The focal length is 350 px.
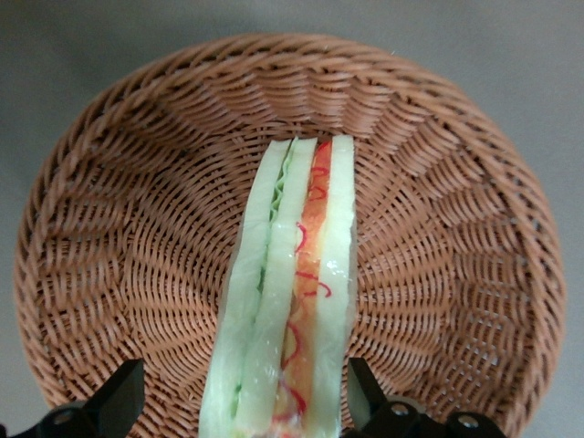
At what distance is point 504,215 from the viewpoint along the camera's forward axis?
0.578 ft

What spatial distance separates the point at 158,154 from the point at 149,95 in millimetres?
45

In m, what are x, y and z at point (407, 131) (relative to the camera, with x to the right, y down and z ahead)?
(0.058, -0.047, 0.182)

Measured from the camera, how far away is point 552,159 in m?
0.218

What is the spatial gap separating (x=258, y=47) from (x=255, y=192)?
0.065 meters

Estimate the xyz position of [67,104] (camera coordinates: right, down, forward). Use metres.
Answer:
(-0.145, -0.076, 0.224)

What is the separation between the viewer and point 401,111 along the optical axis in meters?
0.172

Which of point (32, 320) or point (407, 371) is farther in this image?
point (407, 371)

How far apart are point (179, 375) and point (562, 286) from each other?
0.781 ft

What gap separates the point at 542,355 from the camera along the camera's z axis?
0.184 metres

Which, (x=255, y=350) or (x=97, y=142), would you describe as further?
(x=97, y=142)

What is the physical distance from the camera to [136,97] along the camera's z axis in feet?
0.547

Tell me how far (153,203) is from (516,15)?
24.2 centimetres

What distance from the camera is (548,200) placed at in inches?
8.77

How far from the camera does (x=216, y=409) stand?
0.418ft

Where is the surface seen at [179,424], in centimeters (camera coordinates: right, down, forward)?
(-8.1, 14.1, 24.7)

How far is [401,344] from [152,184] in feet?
0.623

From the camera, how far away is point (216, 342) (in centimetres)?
13.9

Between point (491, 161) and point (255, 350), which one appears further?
point (491, 161)

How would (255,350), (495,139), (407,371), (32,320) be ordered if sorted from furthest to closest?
(407,371)
(32,320)
(495,139)
(255,350)

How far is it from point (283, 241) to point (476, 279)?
13.0 centimetres

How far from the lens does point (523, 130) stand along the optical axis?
0.215 metres

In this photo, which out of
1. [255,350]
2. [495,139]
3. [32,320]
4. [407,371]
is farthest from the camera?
[407,371]
